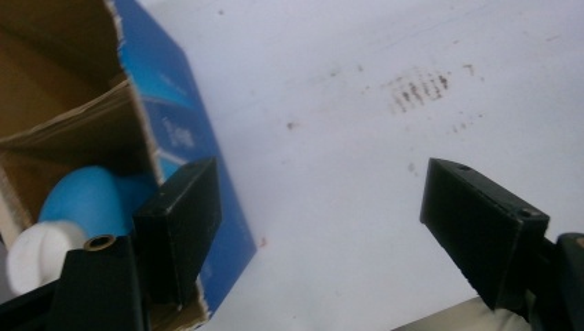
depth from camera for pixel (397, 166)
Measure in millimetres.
around 337 millimetres
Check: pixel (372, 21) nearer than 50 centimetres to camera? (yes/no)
yes
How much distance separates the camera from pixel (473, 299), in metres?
around 0.331 metres
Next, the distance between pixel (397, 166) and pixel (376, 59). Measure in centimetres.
around 12.3 centimetres
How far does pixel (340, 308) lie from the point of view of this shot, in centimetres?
around 33.7 centimetres
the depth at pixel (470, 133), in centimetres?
around 33.5 centimetres
